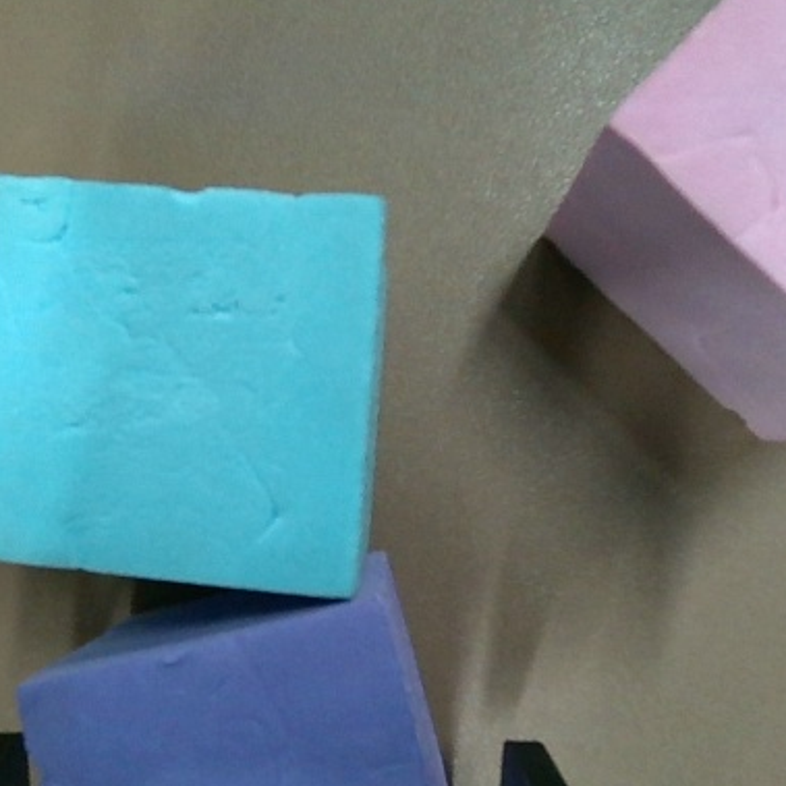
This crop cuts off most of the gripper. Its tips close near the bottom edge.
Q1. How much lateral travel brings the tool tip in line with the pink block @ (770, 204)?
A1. 73 mm to the right

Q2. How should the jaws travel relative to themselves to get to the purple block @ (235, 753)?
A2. 2 mm to the left; 24 mm up; 42 mm back

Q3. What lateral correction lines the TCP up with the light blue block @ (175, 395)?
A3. 11 mm to the left

